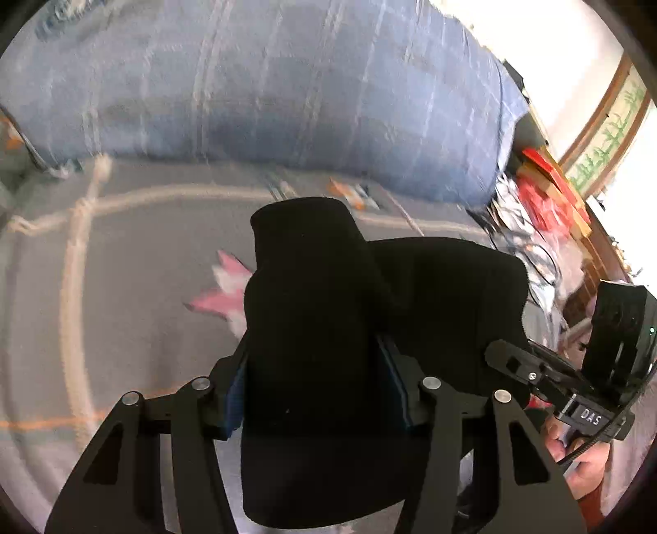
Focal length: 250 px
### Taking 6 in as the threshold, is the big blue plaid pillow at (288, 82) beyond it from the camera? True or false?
True.

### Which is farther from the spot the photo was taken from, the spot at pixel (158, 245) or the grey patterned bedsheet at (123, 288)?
The spot at pixel (158, 245).

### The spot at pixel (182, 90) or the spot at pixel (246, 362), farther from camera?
The spot at pixel (182, 90).

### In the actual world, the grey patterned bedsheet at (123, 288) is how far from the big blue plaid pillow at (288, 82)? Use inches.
Approx. 12.6 in.

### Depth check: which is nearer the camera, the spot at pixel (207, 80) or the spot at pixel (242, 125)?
The spot at pixel (207, 80).

